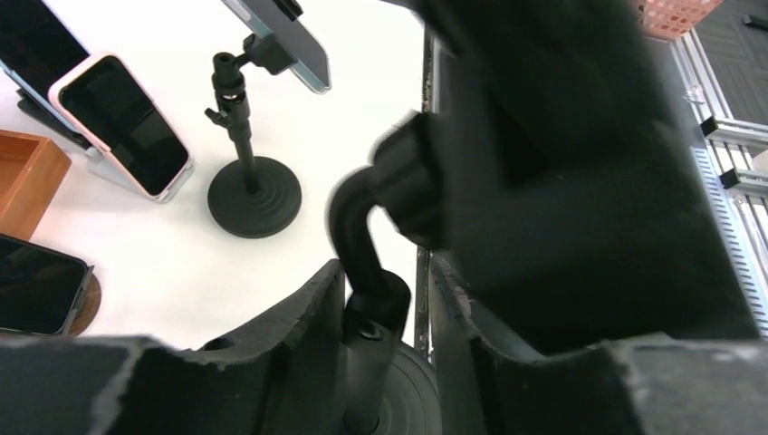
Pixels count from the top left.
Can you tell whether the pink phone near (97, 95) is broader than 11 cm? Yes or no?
no
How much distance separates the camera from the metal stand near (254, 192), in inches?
18.8 in
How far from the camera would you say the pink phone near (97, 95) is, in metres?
0.360 m
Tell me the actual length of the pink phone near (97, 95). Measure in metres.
0.159 m
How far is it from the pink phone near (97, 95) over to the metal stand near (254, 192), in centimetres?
17.9 cm
